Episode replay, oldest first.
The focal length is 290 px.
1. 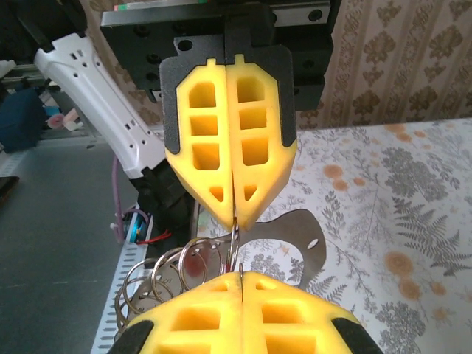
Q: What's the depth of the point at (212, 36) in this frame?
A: 0.12 m
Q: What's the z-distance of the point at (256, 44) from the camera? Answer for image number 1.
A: 0.11 m
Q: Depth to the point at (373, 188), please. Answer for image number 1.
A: 0.55 m
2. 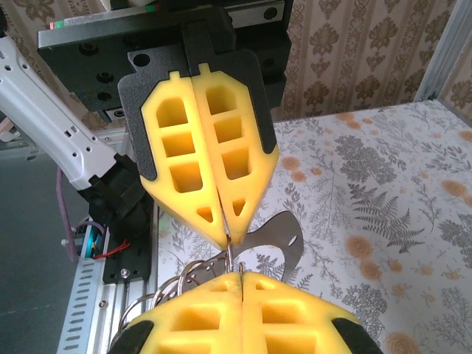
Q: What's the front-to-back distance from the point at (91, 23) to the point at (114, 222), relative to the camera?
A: 0.32 m
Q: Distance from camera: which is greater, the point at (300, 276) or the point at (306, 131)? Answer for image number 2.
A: the point at (306, 131)
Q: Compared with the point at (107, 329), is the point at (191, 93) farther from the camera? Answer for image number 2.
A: nope
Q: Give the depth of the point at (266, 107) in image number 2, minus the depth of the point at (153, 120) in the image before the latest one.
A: -0.65 m
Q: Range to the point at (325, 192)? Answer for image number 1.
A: 0.56 m
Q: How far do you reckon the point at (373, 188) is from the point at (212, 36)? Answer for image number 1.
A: 0.52 m
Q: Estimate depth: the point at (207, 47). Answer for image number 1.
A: 0.11 m
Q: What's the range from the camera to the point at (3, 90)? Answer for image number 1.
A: 0.82 m
